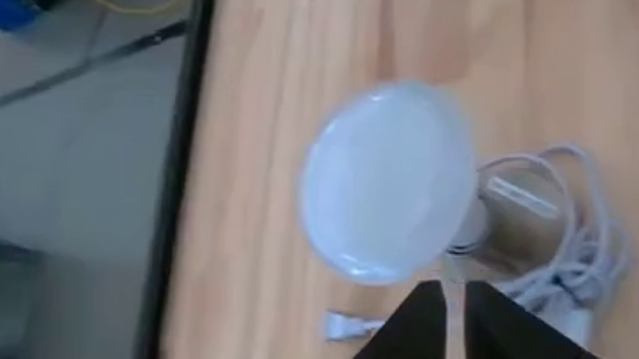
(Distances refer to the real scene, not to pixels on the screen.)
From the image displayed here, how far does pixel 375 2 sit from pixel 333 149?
0.305 m

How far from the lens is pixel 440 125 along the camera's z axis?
23.7 cm

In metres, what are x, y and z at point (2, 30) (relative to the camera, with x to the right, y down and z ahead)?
(-1.982, -0.935, 3.967)

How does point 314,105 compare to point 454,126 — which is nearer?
point 454,126

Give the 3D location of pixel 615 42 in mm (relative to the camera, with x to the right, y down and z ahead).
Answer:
(200, -93, 364)

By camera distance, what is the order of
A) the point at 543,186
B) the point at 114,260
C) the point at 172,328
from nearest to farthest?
the point at 543,186, the point at 172,328, the point at 114,260

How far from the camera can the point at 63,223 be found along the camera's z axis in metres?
2.748

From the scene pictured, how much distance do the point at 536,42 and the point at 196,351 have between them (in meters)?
0.414

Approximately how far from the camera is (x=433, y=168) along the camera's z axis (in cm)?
23.2

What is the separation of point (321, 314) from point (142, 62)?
244.6 cm

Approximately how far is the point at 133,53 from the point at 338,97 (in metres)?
2.455

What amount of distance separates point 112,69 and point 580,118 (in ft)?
9.167

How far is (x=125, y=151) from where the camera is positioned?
2572 mm

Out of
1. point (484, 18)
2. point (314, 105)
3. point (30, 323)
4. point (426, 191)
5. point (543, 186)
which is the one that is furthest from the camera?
point (30, 323)

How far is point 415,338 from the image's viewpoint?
0.252ft

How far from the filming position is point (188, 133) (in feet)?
2.179

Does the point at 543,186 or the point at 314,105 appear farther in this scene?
the point at 314,105

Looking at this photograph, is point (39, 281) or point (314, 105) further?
point (39, 281)

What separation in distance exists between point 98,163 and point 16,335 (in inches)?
33.74

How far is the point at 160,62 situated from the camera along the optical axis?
2595 mm

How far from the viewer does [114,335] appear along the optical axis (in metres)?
2.230

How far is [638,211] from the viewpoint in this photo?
0.323 meters

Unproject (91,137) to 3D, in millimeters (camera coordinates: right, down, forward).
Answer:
(-1035, -189, 2811)
